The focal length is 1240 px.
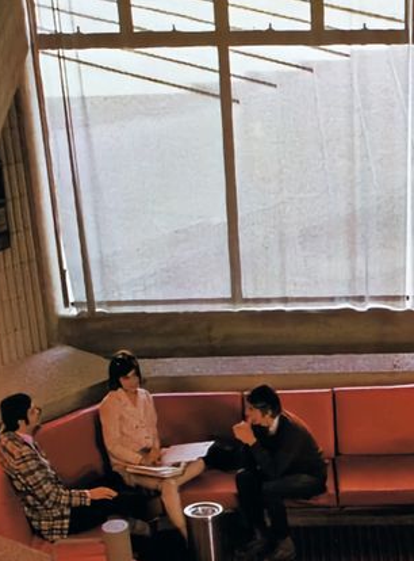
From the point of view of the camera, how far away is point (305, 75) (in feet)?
27.7

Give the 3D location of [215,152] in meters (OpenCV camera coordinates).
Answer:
(0.06, -0.90, 8.71)

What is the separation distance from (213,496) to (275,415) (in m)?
0.73

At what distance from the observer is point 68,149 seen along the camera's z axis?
28.7 ft

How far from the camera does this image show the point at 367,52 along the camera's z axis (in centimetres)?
838

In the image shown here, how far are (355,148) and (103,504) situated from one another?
298 cm

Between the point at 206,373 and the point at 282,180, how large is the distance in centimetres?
146

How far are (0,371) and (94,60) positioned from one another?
90.0 inches

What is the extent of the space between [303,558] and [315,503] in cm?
36

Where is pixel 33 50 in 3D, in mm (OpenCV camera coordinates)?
(-1193, -1574, 8512)

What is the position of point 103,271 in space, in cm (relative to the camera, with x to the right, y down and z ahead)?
(-76, -7, 914)

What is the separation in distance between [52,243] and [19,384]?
107cm

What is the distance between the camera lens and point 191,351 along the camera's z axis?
30.7 feet

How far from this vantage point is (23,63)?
8.35 meters

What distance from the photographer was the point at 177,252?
357 inches

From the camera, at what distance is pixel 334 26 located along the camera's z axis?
8.35 m

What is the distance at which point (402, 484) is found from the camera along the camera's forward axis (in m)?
8.06

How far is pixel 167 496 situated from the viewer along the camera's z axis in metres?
7.72
